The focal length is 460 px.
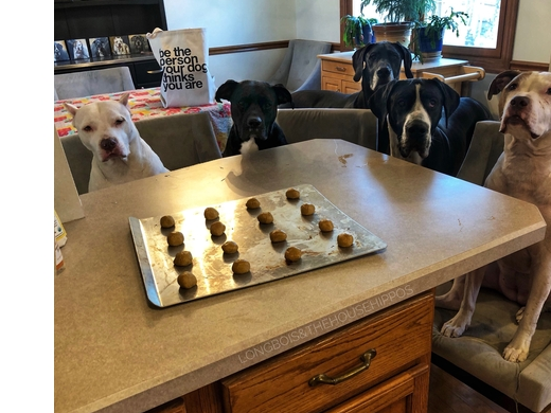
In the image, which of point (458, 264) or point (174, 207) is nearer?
point (458, 264)

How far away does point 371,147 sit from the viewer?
2030 millimetres

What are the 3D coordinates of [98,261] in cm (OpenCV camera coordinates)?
(-34, 11, 94)

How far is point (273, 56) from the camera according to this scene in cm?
577

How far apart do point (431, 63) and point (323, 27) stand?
215 cm

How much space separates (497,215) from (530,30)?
8.88 feet

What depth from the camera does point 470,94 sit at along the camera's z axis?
352cm

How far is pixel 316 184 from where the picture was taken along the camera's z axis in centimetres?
124

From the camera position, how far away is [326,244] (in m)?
0.89

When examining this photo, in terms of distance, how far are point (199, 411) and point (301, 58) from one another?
511 cm

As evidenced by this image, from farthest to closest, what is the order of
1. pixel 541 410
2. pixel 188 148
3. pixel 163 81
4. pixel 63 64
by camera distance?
pixel 63 64
pixel 163 81
pixel 188 148
pixel 541 410

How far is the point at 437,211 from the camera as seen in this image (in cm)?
102

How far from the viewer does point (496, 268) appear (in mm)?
1401

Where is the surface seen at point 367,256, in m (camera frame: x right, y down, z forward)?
(0.17, 0.09, 0.85)

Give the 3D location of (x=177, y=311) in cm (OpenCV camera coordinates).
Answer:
(-15, 17, 75)

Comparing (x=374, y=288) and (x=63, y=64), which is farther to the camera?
(x=63, y=64)

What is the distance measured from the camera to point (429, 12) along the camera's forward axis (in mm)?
3595

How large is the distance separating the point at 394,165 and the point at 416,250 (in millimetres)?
514

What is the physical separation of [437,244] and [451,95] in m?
1.11

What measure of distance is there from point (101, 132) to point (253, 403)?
1249 millimetres

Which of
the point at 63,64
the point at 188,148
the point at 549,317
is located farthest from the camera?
the point at 63,64

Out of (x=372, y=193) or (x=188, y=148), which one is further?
(x=188, y=148)

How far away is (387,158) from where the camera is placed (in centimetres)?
141
